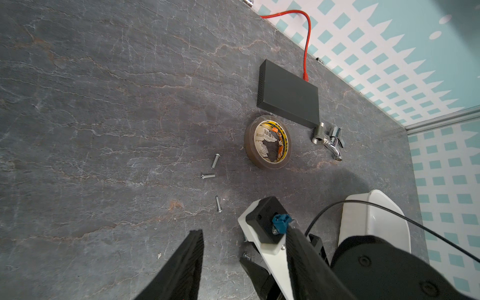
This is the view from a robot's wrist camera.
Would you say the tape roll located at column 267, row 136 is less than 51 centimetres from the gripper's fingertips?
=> yes
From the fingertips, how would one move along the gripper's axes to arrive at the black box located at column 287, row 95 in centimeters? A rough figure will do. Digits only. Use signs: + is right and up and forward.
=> [10, 2, 31]
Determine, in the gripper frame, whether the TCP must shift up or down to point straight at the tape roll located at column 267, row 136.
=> down
